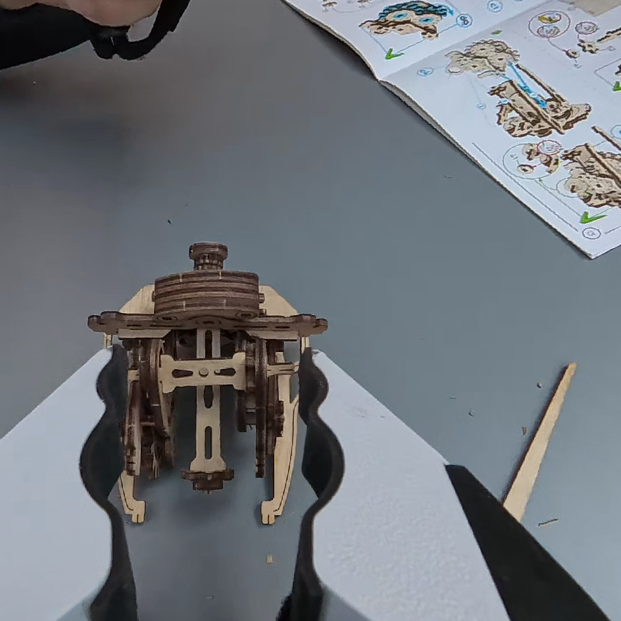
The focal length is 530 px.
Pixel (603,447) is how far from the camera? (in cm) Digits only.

19.1

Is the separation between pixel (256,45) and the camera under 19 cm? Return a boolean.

false

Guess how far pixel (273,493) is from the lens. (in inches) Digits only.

6.8

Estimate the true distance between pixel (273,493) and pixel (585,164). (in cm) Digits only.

20.4

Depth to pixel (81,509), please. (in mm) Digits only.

74

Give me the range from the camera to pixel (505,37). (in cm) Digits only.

32.9

